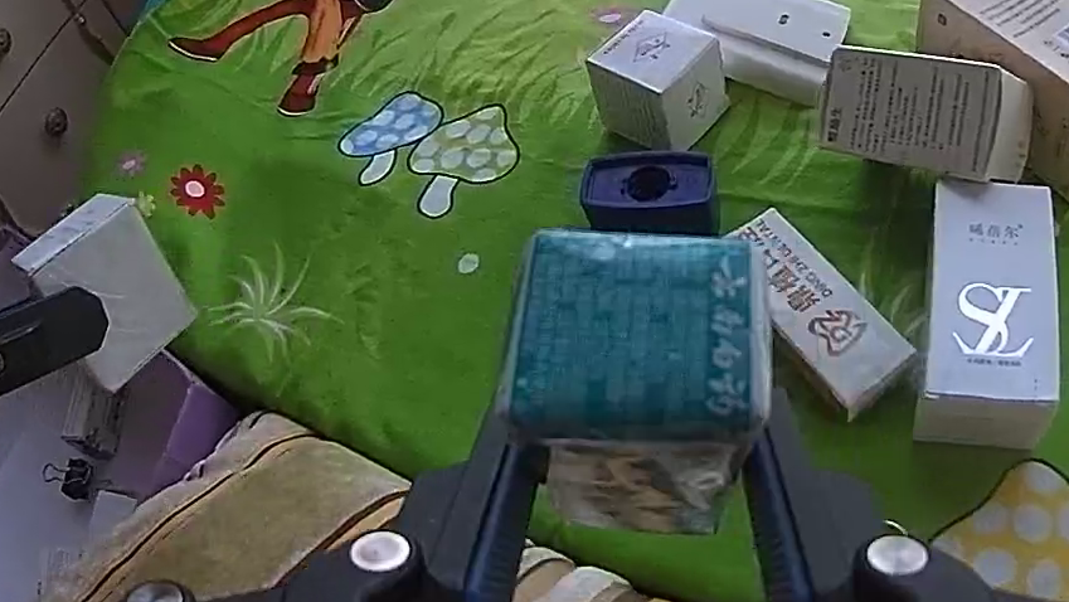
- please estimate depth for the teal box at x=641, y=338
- 3.4 in
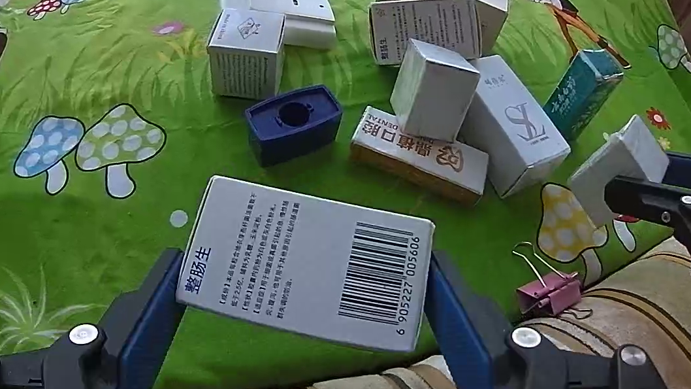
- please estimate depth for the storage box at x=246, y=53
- 8.6 in
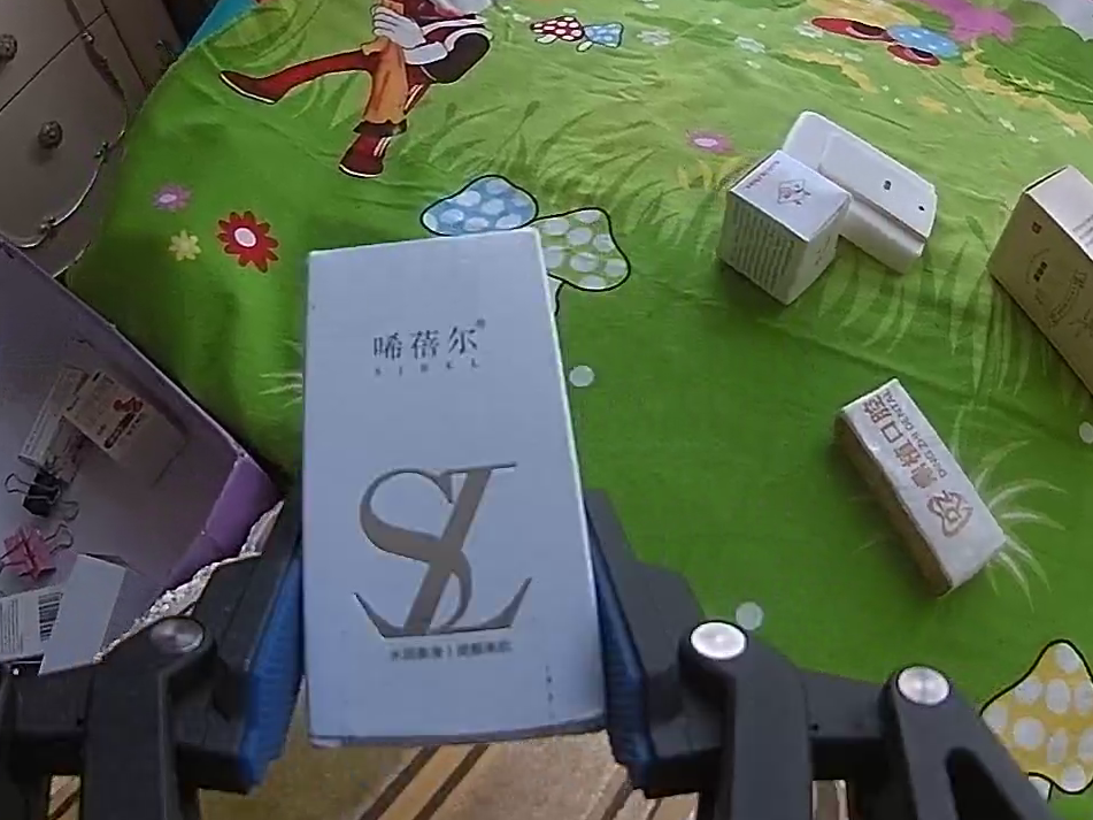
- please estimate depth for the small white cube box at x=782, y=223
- 9.9 in
